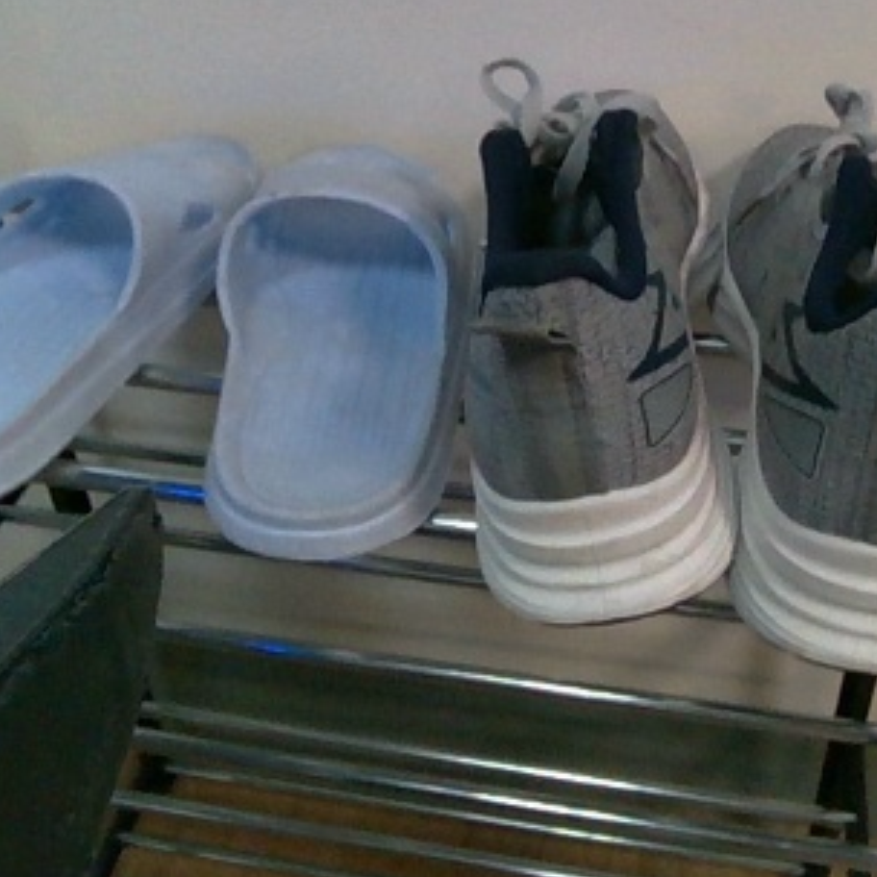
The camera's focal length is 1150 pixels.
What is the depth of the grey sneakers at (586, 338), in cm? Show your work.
True size ≈ 6.3 cm
Edge pixels: (468, 349), (689, 329)
Size in the image = √((689 - 468)² + (349 - 329)²) = 222 px
Depth = focal length · true size / size in the image = 1150 · 6.3 / 222 = 32.6 cm
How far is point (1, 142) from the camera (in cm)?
56.0
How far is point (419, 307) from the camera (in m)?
0.452
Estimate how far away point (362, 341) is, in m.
0.444
